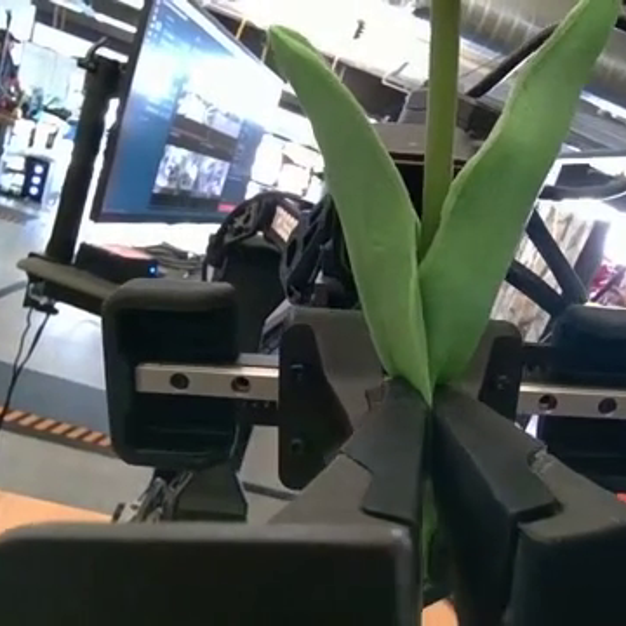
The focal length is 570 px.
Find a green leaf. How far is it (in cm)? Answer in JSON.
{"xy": [499, 181], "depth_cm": 10.5}
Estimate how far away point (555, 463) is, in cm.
7.1
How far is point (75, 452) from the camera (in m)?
2.16
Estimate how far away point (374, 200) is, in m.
0.11
